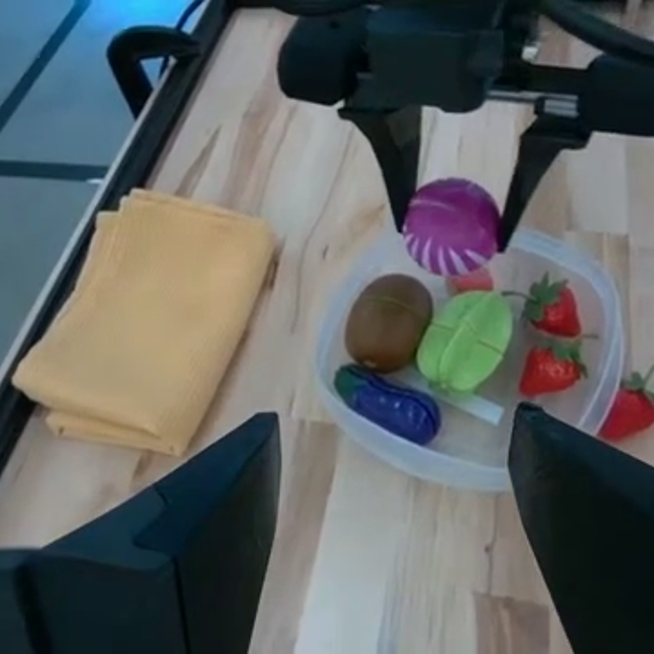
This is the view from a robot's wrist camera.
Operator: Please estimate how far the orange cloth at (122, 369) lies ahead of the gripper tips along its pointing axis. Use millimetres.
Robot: 259 millimetres.
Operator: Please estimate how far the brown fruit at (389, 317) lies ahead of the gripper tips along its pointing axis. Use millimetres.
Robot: 244 millimetres.
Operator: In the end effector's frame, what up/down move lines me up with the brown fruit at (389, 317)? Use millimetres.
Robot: 58 millimetres down.
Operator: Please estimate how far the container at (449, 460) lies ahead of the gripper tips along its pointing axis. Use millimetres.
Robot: 170 millimetres.
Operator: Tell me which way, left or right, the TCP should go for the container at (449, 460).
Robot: Right.
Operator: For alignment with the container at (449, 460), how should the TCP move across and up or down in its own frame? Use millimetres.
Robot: 48 millimetres right, 112 millimetres down.
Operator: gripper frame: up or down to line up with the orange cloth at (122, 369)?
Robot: Down.
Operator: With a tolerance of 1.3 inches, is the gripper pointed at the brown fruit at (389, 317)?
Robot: No.
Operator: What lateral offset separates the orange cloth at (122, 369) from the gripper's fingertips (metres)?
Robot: 0.152 metres left.
